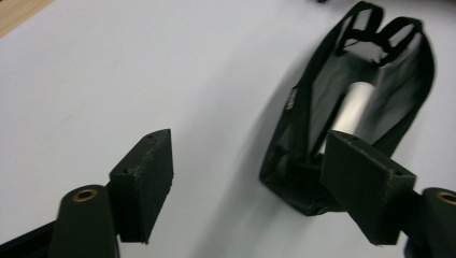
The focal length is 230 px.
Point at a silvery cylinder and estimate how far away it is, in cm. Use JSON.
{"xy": [354, 108], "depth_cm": 22.7}
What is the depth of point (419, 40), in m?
0.200
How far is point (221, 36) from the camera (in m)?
0.291
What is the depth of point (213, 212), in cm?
19.9
